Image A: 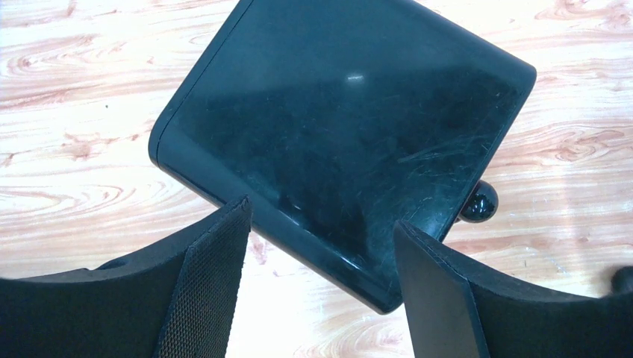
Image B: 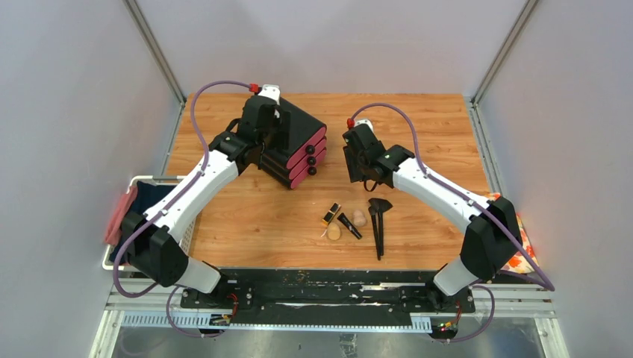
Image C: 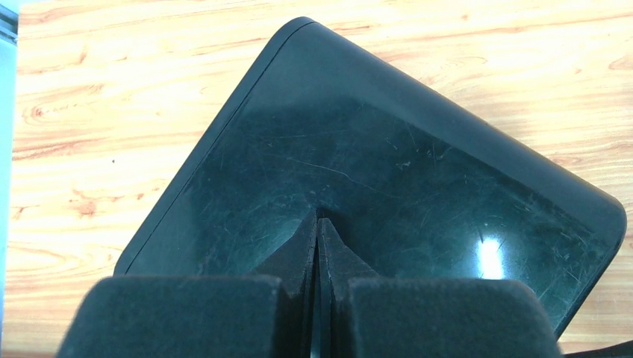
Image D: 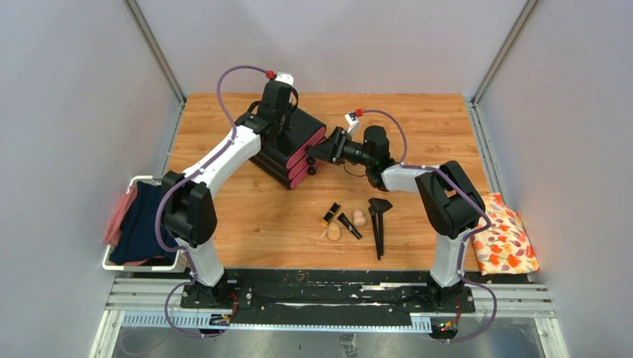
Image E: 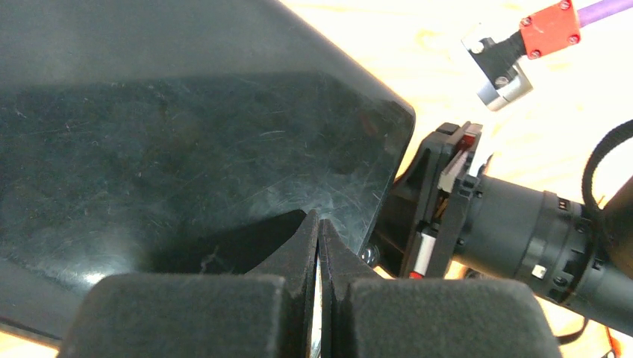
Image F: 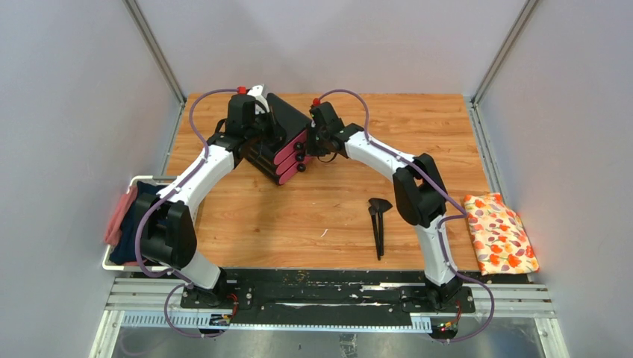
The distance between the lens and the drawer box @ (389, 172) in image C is 0.149 m.
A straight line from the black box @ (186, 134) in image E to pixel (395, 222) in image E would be 0.141 m long.
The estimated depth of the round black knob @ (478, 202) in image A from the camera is 0.212 m.
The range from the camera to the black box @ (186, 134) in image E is 0.137 m.
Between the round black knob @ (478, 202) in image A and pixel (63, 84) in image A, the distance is 0.498 m.
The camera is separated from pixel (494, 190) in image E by 0.178 m.
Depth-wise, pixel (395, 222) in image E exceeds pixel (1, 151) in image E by 0.105 m.
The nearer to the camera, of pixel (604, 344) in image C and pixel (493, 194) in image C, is pixel (493, 194) in image C.
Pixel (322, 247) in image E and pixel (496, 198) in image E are 0.120 m apart.
